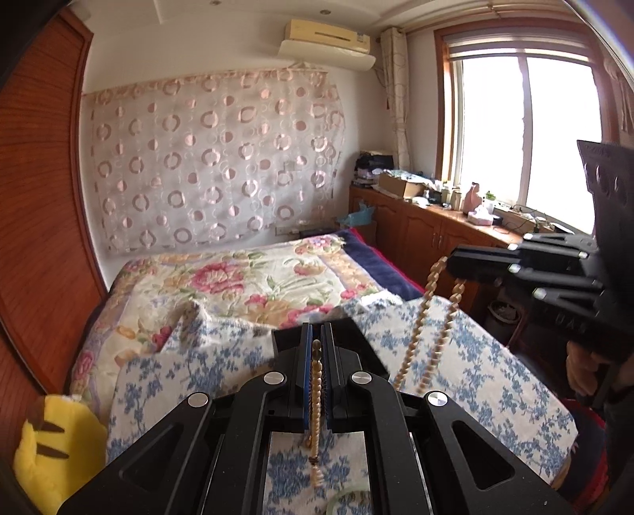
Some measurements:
how much deeper in the frame is the surface at (x=369, y=127) than the surface at (x=510, y=274)
(in feet) Leave out the unit.
Answer:
6.5
Please tell me the depth of the surface at (x=275, y=144) as seen from the camera. (in feet) Leave out the unit.
Answer:
6.0
What distance separates the surface at (x=275, y=144) from the surface at (x=369, y=127) in feet? Leave out the unit.
Answer:
3.2
The surface at (x=225, y=410) closer than 0.15 feet to the lens? Answer yes or no.
Answer:
no
Compute the depth of the surface at (x=410, y=207) in camera coordinates. (in feet) Leave out the unit.
Answer:
5.4
Is it more than 4 feet from the camera to the surface at (x=282, y=204)? Answer yes or no.
Answer:
yes
